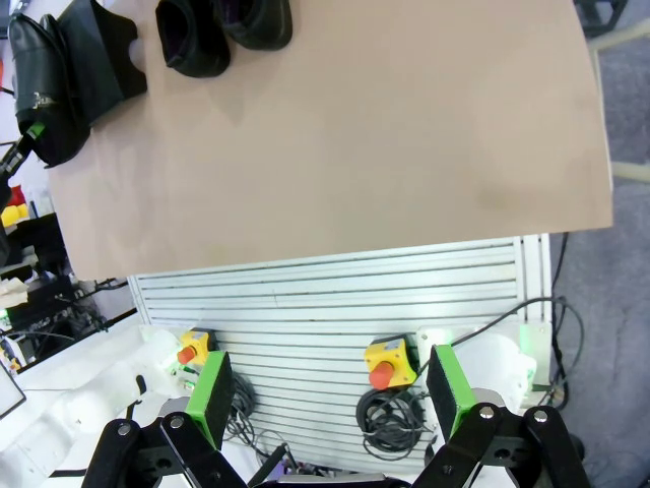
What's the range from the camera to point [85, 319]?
around 2.829 m
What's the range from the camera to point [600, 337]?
around 1.130 m
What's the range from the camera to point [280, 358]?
around 0.812 m
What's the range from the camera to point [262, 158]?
around 0.517 m
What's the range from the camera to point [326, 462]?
around 0.856 m
